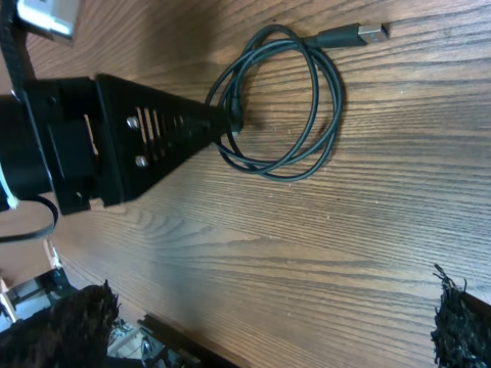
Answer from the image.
Q1. If the image were displayed upside down on a monitor, which of the coil seen at column 325, row 113 or the silver-tipped plug seen at column 366, row 34 would a viewer see further down the screen?
A1. The silver-tipped plug

Q2. Sweeping upward from the bottom border of the picture, would the coil seen at column 325, row 113 be reached before the silver-tipped plug seen at column 366, row 34?
A2. Yes

